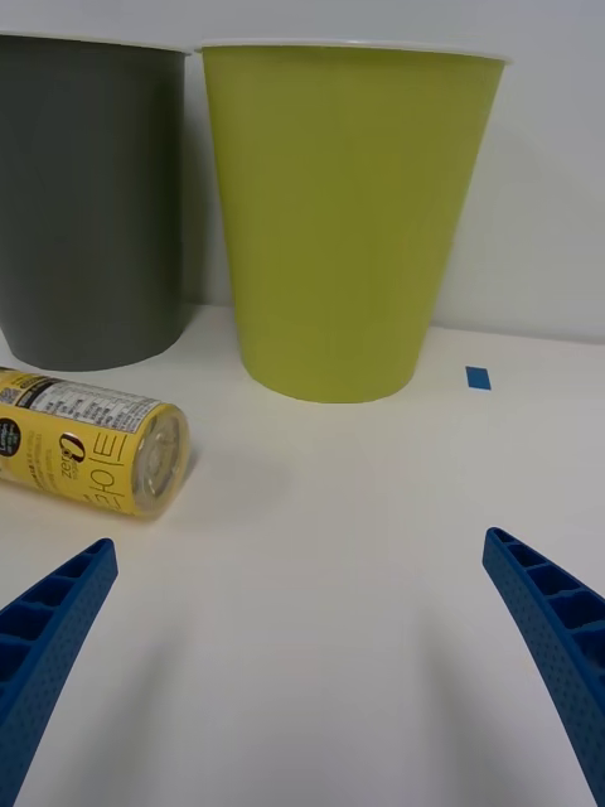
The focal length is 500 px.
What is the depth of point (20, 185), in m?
0.323
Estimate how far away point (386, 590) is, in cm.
24.6
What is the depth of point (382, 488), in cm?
31.0
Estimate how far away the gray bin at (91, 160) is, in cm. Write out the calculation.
Physical size ≈ 23.1 cm
Opposite edges: (88, 370), (92, 42)
Size in the image = sqrt((92 - 88)^2 + (370 - 42)^2) = 328 px
Distance = focal length * physical size / size in the image = 500 * 23.1 / 328 = 35.2 cm
